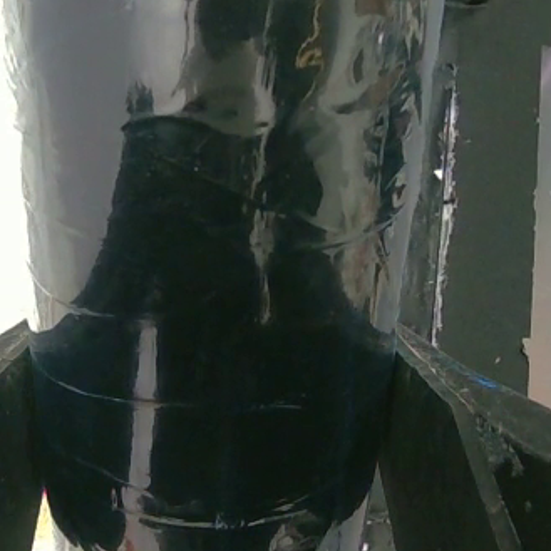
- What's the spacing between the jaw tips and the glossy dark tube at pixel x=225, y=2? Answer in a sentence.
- Distance is 89 millimetres.
